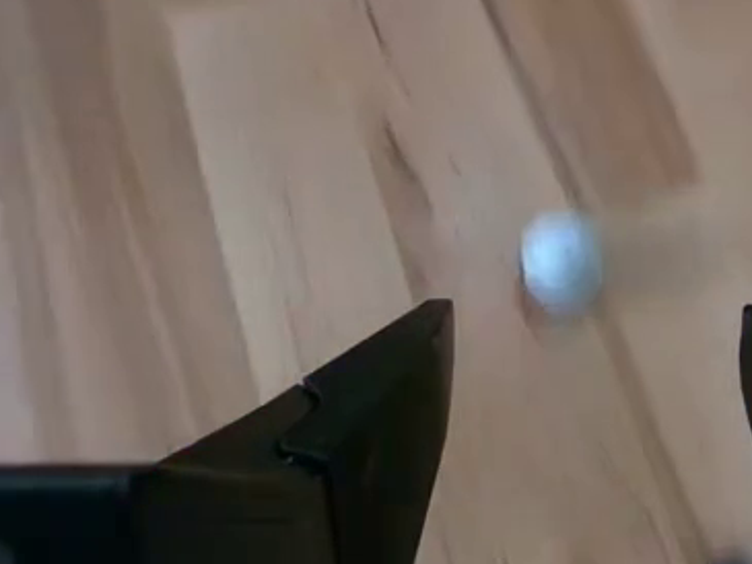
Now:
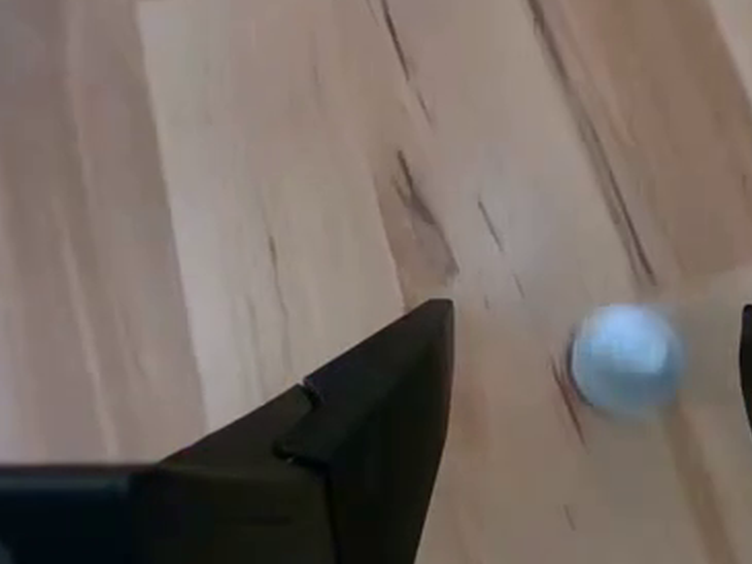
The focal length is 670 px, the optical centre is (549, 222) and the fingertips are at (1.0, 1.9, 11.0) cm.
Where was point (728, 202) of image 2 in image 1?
[643, 152]
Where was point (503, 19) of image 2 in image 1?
[464, 16]
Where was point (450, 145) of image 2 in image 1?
[426, 118]
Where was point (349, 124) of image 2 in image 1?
[345, 106]
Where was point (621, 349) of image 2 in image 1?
[561, 263]
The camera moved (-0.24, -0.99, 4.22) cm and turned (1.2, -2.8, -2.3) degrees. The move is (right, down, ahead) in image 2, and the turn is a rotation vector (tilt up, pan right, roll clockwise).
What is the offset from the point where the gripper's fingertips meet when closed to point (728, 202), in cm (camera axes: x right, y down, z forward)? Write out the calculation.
Match in image 1: (643, 152)
Lens distortion: small
Without the rotation = (643, 152) rotated by (-1.2, 2.8, 2.3) degrees = (679, 170)
Shift in x = 679 - 728 = -49 px
Pixels from centre = 679 - 549 = 130 px
Depth = (focal length × move right - pixels from centre × move ahead) / shift = (670 × (-0.24) - 130 × 4.22) / (-49) = (-160.8 - 548.6) / (-49) = -709.4 / (-49) = 14.5 cm
Right of the camera = (x - centre x) × depth / focal length = (728 - 549) × 14.5 / 670 = 3.9 cm
Down from the camera = (y - centre y) × depth / focal length = (202 - 222) × 14.5 / 670 = -0.4 cm
Offset = (right, down, depth) - fingertips = (3.9, -0.4, 14.5) - (1.0, 1.9, 11.0) = (2.9, -2.3, 3.5) cm
Between the fingers? no
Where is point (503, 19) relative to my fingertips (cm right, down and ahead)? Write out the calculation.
Match in image 1: (464, 16)
Lens distortion: small, but the point shifts too little to triangulate reliably
Estimated depth ≈ 15.9 cm
Right of the camera = (x - centre x) × depth / focal length = (503 - 549) × 15.9 / 670 = -1.1 cm
Down from the camera = (y - centre y) × depth / focal length = (19 - 222) × 15.9 / 670 = -4.8 cm
Offset = (right, down, depth) - fingertips = (-1.1, -4.8, 15.9) - (1.0, 1.9, 11.0) = (-2.1, -6.7, 4.9) cm
Between the fingers? no
